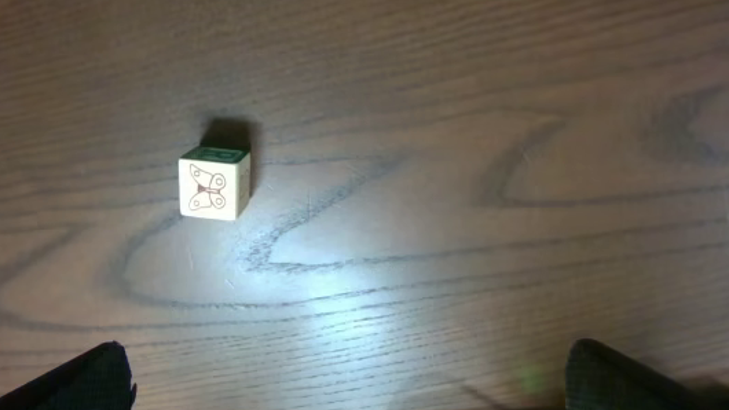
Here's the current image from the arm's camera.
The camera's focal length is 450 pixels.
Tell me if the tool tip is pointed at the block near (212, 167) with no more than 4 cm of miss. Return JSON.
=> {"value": false}
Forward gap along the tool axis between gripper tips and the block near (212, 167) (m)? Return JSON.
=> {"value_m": 0.136}
